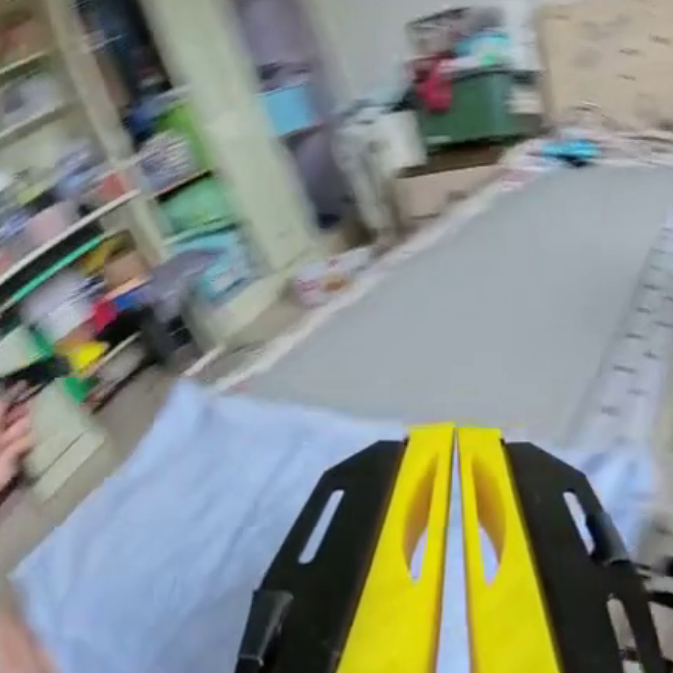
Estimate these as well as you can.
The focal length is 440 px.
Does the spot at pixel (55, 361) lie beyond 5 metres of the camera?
nope

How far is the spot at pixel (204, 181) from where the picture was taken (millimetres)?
about 2428 millimetres

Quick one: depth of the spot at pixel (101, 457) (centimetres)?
about 203.5 centimetres

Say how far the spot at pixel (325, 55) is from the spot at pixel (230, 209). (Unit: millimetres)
about 1079 millimetres

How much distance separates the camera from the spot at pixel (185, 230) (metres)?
about 2.409 metres

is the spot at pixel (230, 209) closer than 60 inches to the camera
nope

